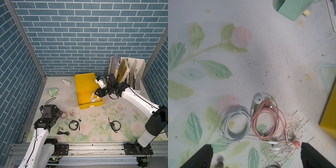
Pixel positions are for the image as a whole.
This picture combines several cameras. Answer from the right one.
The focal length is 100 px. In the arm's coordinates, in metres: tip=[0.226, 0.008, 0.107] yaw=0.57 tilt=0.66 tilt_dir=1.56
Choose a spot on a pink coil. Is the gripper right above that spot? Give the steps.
Pink coil: pixel (268, 112)
Where the gripper would land: (235, 121)
Error right in the picture ≈ 0.071 m
Error up in the picture ≈ 0.012 m
Picture right, in the arm's axes = (cos(yaw), sin(yaw)) = (cos(0.57), sin(0.57)) = (0.842, 0.540)
Picture up, in the arm's axes = (-sin(yaw), cos(yaw)) = (-0.540, 0.842)
Move = error right × picture right + error up × picture up = 0.071 × (0.842, 0.540) + 0.012 × (-0.540, 0.842) = (0.053, 0.048) m
Target = tip + move = (0.226, 0.008) + (0.053, 0.048) = (0.279, 0.056) m
Length of the move = √(0.053² + 0.048²) = 0.072 m
Lined up (within 0.02 m)? 0.072 ≥ 0.02, so no
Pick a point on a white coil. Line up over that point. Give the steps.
White coil: pixel (224, 129)
Where the gripper would land: (235, 121)
Error right in the picture ≈ -0.019 m
Error up in the picture ≈ -0.009 m
Picture right, in the arm's axes = (cos(yaw), sin(yaw)) = (cos(0.57), sin(0.57)) = (0.842, 0.540)
Picture up, in the arm's axes = (-sin(yaw), cos(yaw)) = (-0.540, 0.842)
Move = error right × picture right + error up × picture up = -0.019 × (0.842, 0.540) + (-0.009) × (-0.540, 0.842) = (-0.011, -0.018) m
Target = tip + move = (0.226, 0.008) + (-0.011, -0.018) = (0.215, -0.010) m
Length of the move = √((-0.011)² + (-0.018)²) = 0.021 m
Lined up before the move (within 0.02 m)? 0.021 ≥ 0.02, so no
